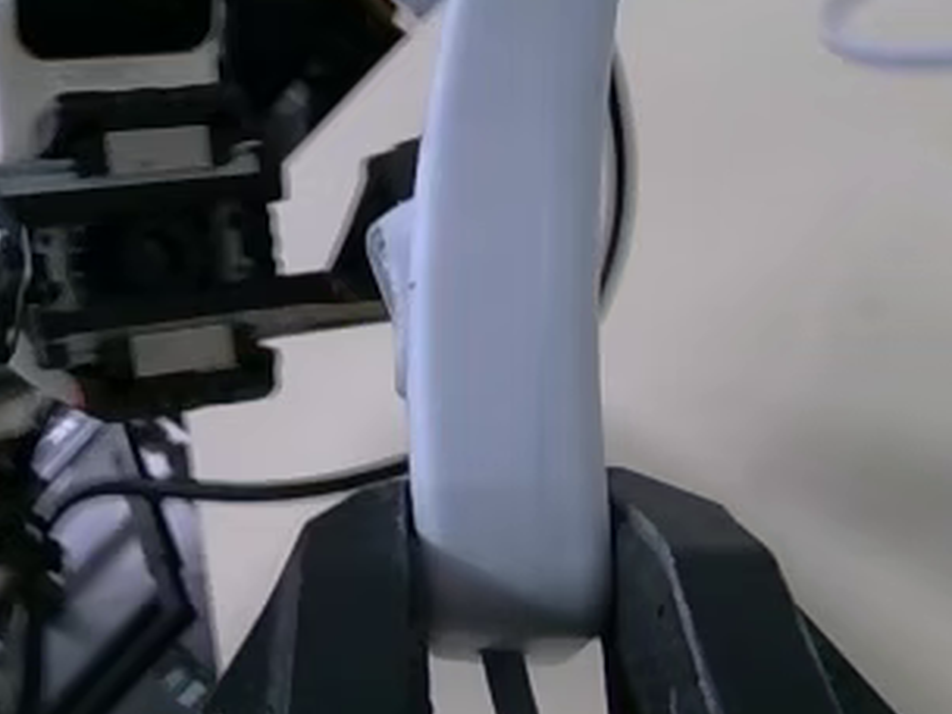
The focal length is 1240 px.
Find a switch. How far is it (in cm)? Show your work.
Pixel: (505, 280)
Opposite edges: (409, 297), (596, 300)
Size in pixels = √((596 - 409)² + (300 - 297)²) = 187 px
Real size ≈ 1.4 cm
Depth = focal length · real size / size in pixels = 1240 · 1.4 / 187 = 9.3 cm
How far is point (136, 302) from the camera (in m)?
0.220
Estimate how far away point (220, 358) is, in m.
0.237
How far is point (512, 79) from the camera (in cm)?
9.4
